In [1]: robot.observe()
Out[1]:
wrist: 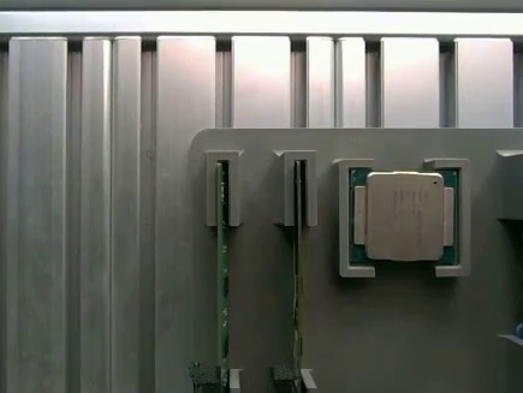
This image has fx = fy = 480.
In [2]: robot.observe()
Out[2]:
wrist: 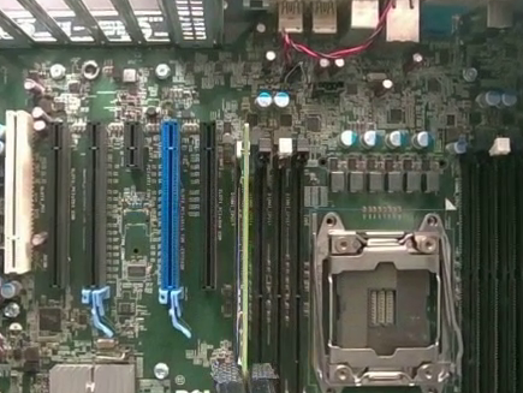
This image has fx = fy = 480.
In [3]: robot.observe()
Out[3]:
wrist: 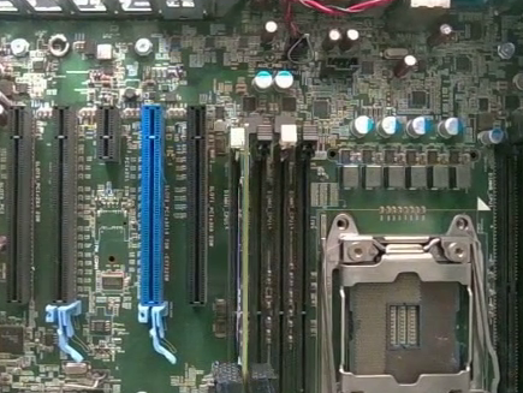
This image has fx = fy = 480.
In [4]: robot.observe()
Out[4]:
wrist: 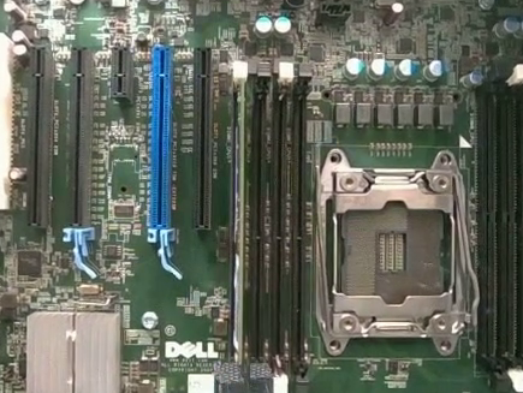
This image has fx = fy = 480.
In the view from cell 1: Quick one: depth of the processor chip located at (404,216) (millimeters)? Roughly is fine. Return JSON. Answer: {"result_mm": 235}
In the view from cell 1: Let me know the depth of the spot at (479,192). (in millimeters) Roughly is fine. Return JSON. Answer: {"result_mm": 254}
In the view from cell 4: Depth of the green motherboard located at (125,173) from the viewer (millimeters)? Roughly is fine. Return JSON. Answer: {"result_mm": 237}
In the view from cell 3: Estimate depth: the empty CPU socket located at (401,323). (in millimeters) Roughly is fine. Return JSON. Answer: {"result_mm": 225}
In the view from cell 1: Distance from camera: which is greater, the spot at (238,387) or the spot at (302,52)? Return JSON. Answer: {"result": "spot at (302,52)"}
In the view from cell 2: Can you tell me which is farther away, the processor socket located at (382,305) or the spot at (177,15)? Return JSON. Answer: {"result": "processor socket located at (382,305)"}
